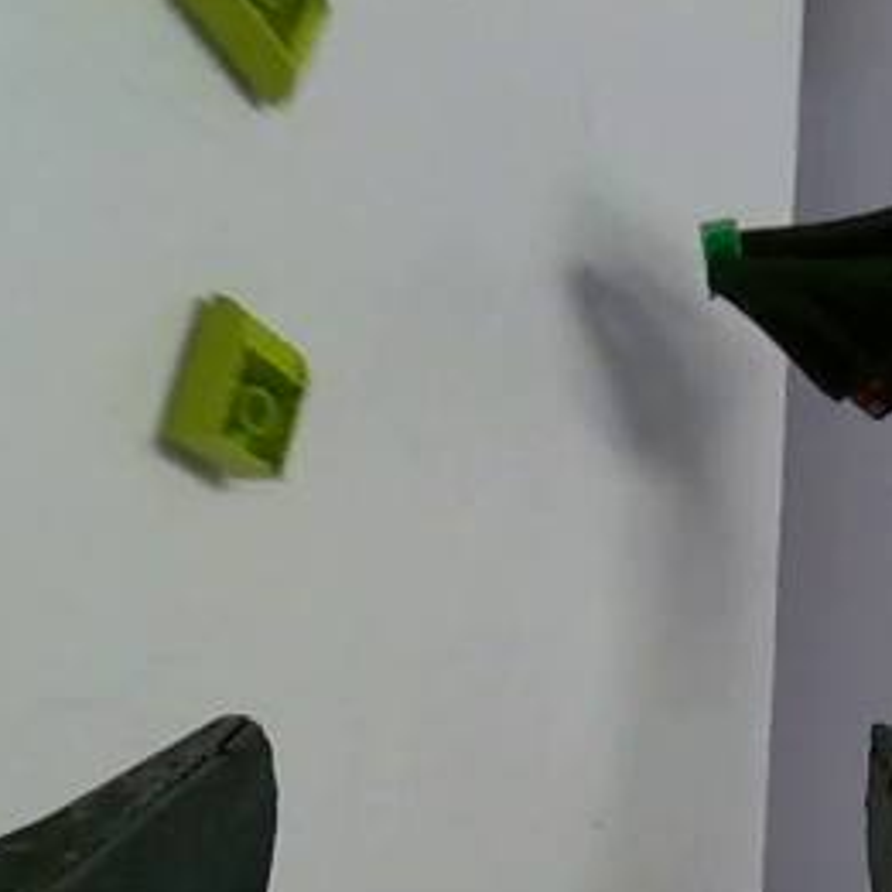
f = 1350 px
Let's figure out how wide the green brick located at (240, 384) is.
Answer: 1.5 in.
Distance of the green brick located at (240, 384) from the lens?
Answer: 15.7 in.
